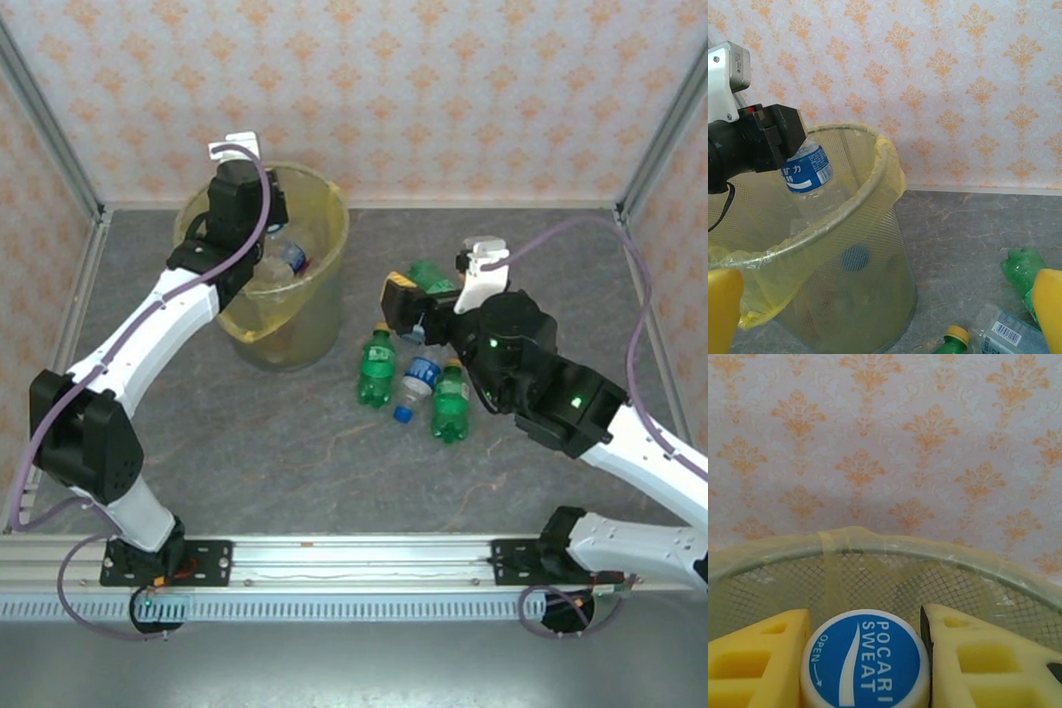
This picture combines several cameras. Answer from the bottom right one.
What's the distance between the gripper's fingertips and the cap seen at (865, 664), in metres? 0.021
